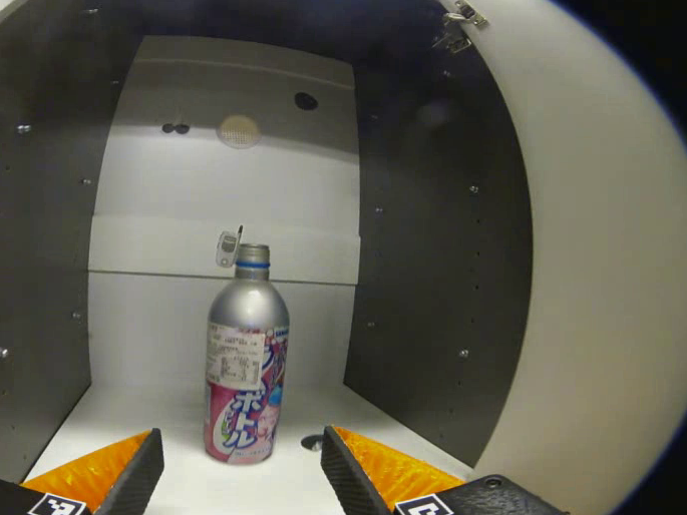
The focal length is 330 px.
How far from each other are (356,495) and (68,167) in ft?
1.125

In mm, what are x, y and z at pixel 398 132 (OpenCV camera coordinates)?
(80, -181, 385)

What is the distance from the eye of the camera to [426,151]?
33.7 centimetres

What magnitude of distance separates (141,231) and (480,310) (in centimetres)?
37.6

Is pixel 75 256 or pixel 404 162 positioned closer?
pixel 75 256

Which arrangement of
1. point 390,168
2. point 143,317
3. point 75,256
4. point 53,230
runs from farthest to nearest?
point 390,168 → point 143,317 → point 75,256 → point 53,230

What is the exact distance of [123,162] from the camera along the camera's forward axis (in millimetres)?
321

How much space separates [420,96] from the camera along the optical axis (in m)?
0.340

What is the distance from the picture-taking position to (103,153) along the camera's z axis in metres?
0.302

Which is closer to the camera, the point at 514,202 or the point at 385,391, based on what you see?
the point at 514,202

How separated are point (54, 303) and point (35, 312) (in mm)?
41

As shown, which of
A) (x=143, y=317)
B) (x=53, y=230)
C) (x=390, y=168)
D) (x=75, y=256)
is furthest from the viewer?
(x=390, y=168)

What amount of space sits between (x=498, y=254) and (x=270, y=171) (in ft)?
1.013

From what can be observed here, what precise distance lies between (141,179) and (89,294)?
177 mm

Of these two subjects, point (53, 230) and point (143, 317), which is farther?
point (143, 317)

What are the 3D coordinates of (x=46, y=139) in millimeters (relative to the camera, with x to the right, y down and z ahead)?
(-208, -115, 148)

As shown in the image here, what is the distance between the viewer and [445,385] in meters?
0.274

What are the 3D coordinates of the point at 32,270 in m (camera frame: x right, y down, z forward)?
(-0.220, 0.002, 0.151)

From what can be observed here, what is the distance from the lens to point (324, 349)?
432 millimetres

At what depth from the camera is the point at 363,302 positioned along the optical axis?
0.429 m

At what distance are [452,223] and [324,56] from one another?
42.9cm

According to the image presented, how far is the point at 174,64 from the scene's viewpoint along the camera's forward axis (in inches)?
14.03

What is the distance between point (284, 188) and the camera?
424mm
